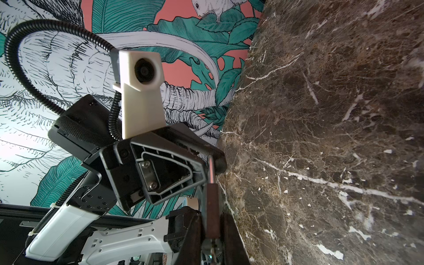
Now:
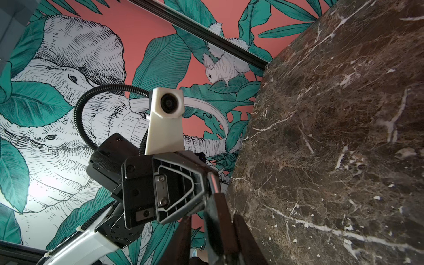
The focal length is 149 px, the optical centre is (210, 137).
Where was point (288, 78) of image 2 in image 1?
[296, 10]
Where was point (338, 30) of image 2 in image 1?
out of view
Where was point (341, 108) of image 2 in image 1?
[363, 46]
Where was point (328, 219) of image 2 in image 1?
[325, 172]
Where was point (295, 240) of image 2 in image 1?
[286, 191]
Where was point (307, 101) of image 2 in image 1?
[318, 39]
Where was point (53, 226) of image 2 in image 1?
[32, 184]
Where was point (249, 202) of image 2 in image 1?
[239, 155]
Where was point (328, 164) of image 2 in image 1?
[334, 116]
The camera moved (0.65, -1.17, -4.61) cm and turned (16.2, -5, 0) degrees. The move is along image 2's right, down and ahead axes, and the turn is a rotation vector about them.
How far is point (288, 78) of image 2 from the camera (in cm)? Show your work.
Match in image 1: (296, 10)
Lens distortion: small, but non-square pixels can throw off triangulation
Depth ≈ 47.7 cm
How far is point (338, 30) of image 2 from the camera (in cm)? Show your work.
Match in image 1: out of view, so can't triangulate
Depth ≈ 34.5 cm
